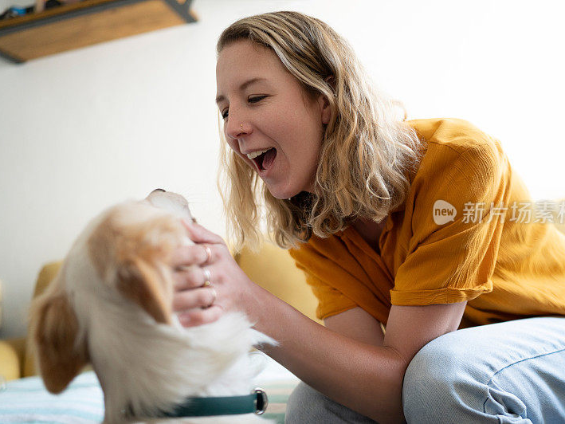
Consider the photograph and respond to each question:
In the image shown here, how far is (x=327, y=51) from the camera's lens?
3.44 ft

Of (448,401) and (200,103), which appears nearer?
(448,401)

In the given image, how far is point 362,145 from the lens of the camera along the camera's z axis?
3.29 feet

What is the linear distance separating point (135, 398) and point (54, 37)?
246 cm

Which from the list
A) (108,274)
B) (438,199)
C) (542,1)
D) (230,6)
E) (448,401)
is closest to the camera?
(108,274)

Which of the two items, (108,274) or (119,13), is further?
(119,13)

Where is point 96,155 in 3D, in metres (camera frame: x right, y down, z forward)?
(-0.98, -0.30, 2.68)

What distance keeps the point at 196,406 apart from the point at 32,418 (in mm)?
838

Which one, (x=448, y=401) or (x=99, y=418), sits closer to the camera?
(x=448, y=401)

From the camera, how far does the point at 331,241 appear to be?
119 cm

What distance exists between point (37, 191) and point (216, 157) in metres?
1.04

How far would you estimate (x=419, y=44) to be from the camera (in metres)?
2.25

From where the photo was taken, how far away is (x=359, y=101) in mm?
1043

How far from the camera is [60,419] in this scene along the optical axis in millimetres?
1229

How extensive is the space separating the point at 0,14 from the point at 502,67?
2.45 metres

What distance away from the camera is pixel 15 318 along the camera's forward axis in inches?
107

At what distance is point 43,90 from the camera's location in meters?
2.77

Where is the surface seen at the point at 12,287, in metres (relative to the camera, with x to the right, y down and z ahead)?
(-1.45, 0.40, 2.73)

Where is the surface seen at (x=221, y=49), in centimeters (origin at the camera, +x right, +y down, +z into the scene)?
(-13, -36, 111)

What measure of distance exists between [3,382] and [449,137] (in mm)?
1813

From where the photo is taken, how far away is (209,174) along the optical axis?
2.49 m

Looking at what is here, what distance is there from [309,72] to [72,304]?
0.64m

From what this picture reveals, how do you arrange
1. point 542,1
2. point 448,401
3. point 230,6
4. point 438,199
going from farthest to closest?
point 230,6 > point 542,1 > point 438,199 > point 448,401
